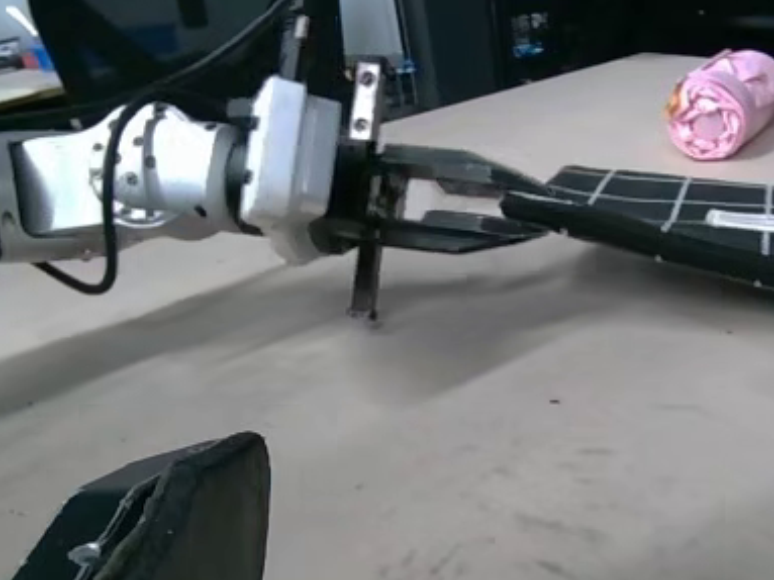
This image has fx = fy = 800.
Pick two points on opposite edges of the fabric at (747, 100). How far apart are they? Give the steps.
Real span ≈ 6.0 cm
Endpoints: (719, 57), (765, 129)
Apparent span = √((765 - 719)² + (129 - 57)²) = 85 px
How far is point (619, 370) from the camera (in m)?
0.317
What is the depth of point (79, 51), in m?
1.068
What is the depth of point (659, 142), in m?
0.598
